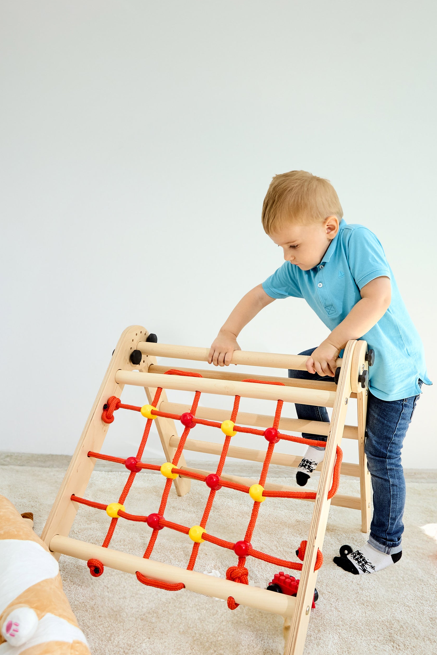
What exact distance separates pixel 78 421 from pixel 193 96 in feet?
4.10

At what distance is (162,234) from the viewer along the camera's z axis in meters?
2.14

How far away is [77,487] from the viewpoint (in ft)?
4.19

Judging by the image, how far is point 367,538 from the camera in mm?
1534

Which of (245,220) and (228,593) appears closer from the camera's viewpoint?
(228,593)

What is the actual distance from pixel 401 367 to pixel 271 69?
1284 millimetres

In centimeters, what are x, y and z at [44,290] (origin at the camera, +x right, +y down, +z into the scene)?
(-63, -13, 215)

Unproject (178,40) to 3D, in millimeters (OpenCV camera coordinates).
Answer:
(-142, -1023, 2121)

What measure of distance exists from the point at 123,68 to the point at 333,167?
2.72ft

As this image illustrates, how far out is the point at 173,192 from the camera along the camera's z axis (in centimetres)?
214

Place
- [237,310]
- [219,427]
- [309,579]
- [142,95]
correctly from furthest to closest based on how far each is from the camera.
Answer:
[142,95]
[237,310]
[219,427]
[309,579]

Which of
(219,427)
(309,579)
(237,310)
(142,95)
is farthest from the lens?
(142,95)

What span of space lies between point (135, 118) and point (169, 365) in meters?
0.90

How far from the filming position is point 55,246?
2.15 meters

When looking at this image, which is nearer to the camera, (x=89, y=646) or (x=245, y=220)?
(x=89, y=646)

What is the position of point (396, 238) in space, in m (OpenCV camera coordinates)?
(0.66, -0.33, 2.13)

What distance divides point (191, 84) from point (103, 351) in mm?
1009

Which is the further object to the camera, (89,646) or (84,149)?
(84,149)

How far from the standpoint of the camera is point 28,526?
118cm

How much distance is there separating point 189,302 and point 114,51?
3.05 ft

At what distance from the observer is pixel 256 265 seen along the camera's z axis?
213cm

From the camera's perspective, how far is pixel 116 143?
2131mm

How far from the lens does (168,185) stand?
2137 mm
